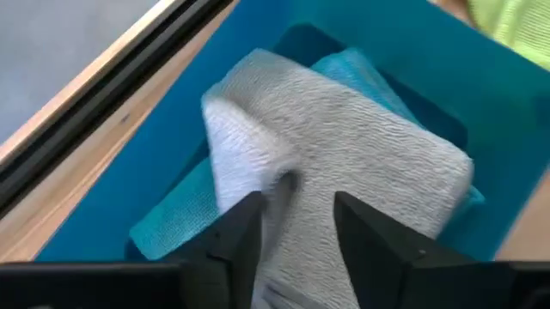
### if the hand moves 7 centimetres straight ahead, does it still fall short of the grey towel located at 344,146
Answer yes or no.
No

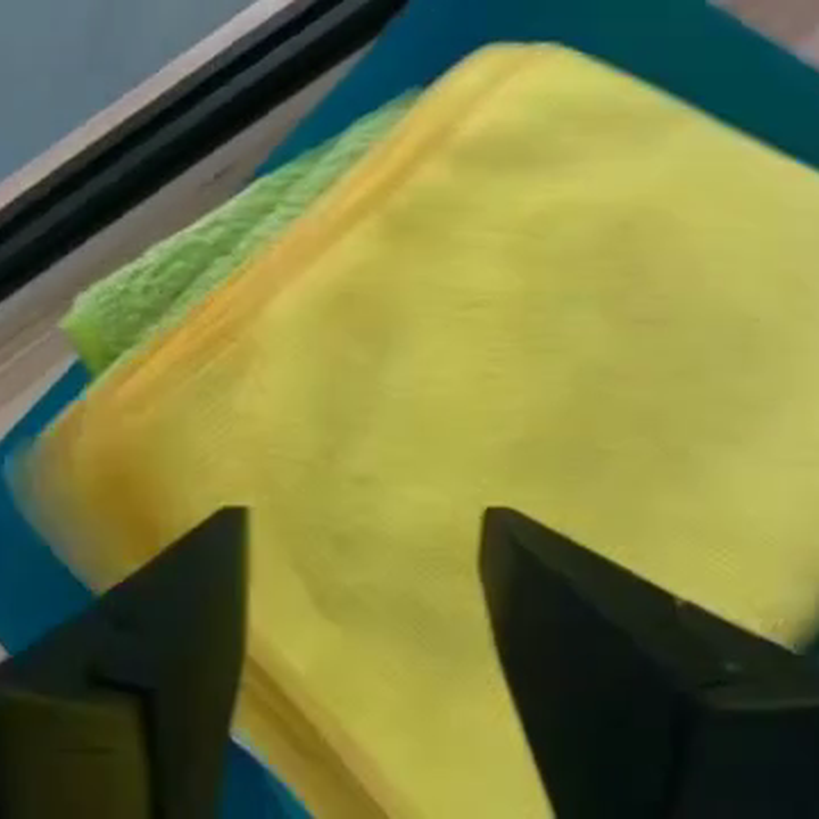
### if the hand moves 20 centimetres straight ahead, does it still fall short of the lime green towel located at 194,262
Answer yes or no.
No

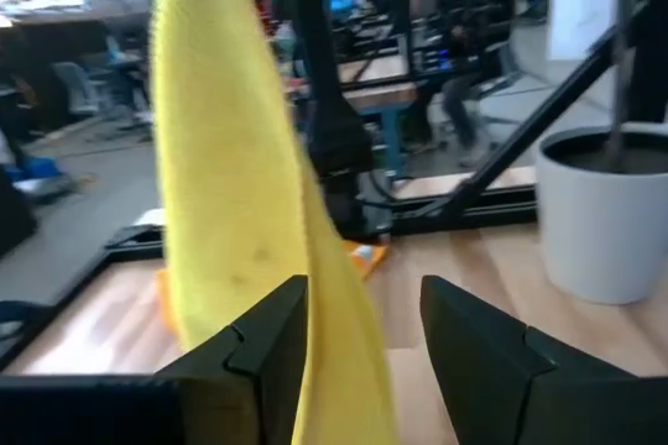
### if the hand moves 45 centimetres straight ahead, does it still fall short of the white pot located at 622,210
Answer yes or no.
No

